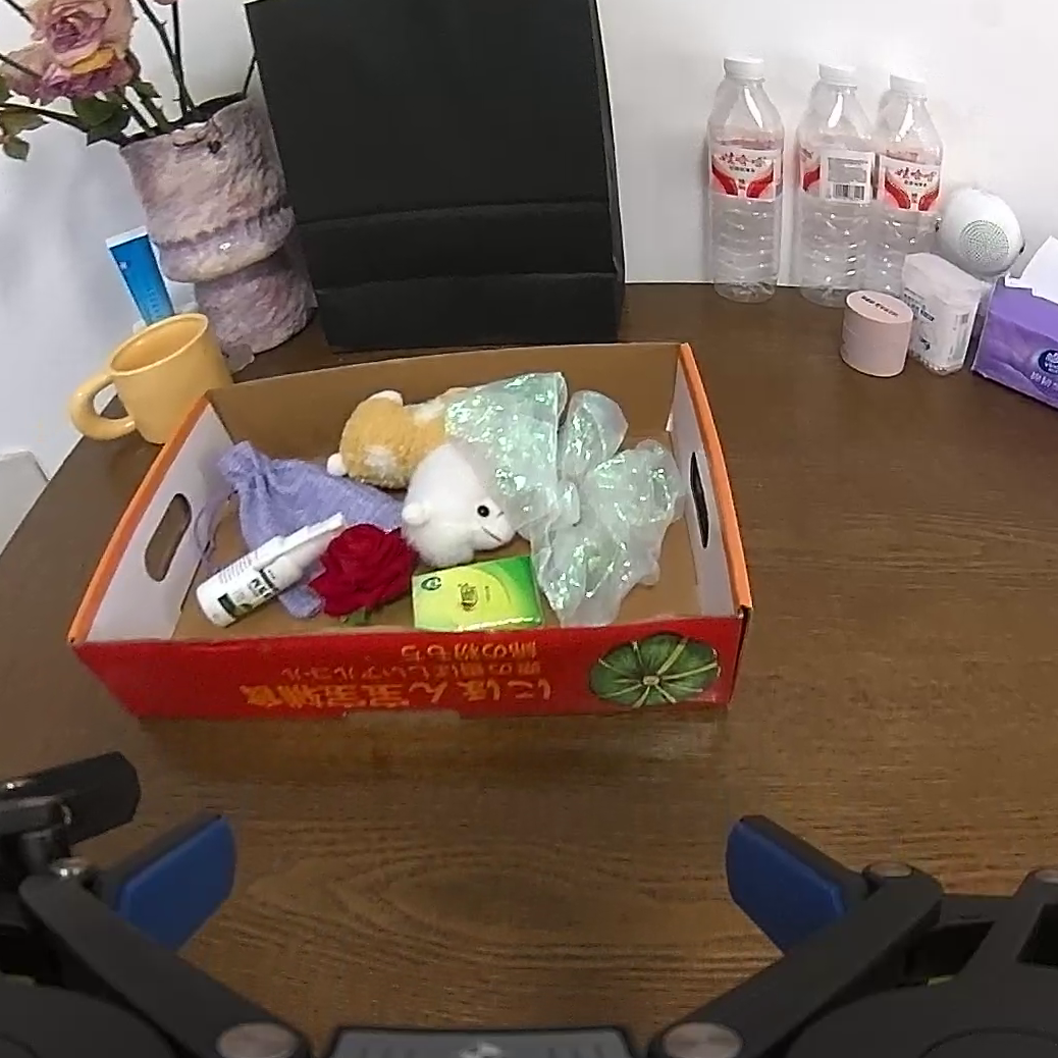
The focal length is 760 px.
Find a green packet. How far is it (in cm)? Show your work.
Pixel: (491, 593)
Endpoints: (414, 608), (536, 589)
Span in pixels = √((536 - 414)² + (608 - 589)²) = 123 px
Physical span ≈ 6.5 cm
Depth = focal length · physical span / span in pixels = 760 · 6.5 / 123 = 40.2 cm
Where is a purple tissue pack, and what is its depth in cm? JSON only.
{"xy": [1041, 350], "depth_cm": 43.7}
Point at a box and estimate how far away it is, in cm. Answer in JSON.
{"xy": [203, 658], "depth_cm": 34.4}
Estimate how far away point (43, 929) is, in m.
0.072
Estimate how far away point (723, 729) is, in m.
0.348
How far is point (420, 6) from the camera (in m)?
0.383
